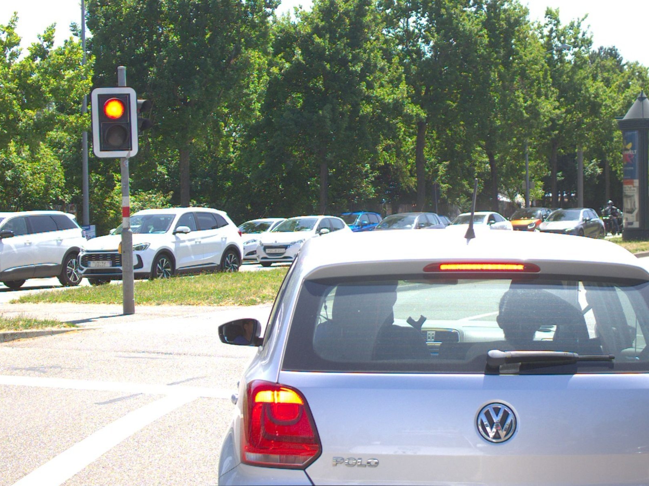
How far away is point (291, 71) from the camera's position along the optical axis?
5373 centimetres

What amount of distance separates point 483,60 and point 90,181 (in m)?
18.8

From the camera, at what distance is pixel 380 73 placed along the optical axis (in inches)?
2146

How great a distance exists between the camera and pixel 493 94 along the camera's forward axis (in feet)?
197

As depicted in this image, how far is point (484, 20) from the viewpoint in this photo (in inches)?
2275

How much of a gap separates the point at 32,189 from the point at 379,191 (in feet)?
91.7

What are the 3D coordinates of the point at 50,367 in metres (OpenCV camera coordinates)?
(-2.70, 1.22, 13.64)

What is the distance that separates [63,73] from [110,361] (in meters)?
26.1

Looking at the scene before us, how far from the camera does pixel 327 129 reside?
5286 cm

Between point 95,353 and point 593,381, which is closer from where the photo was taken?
point 593,381

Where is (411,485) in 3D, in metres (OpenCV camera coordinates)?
(0.25, 0.68, 3.94)

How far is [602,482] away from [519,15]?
58371 mm

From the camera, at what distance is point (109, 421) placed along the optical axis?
33.4 feet

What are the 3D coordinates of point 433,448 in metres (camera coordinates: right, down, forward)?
(0.31, 0.57, 3.91)

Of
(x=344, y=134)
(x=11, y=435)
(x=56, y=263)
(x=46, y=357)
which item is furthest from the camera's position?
(x=344, y=134)

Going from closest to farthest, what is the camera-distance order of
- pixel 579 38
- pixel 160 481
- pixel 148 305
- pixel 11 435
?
pixel 160 481
pixel 11 435
pixel 148 305
pixel 579 38

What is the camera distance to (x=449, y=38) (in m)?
58.5

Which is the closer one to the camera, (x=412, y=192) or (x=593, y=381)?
(x=593, y=381)

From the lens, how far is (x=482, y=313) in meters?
4.05

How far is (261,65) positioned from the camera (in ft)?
148

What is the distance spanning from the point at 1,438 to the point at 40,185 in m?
38.5

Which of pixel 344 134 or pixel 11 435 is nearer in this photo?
pixel 11 435

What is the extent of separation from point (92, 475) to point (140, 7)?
3672 cm
